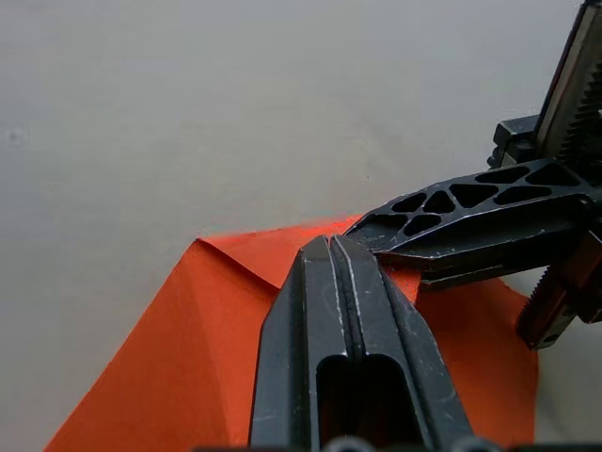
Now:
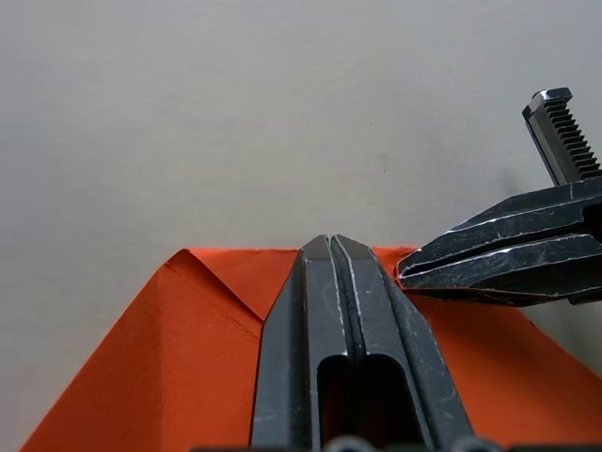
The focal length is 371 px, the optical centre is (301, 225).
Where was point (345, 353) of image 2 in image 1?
on the gripper
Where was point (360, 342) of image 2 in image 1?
on the gripper
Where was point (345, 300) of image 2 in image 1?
on the gripper
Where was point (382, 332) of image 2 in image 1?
on the gripper
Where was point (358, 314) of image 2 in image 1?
on the gripper
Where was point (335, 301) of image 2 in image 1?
on the gripper
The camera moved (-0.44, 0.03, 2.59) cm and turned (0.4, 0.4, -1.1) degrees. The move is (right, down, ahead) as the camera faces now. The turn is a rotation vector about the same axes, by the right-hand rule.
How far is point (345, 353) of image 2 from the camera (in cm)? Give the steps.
Match in image 1: it moves with the camera, so can't triangulate
Depth by eye ≈ 5.8 cm
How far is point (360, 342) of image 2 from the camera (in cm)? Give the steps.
Match in image 1: it moves with the camera, so can't triangulate
Depth by eye ≈ 6.0 cm
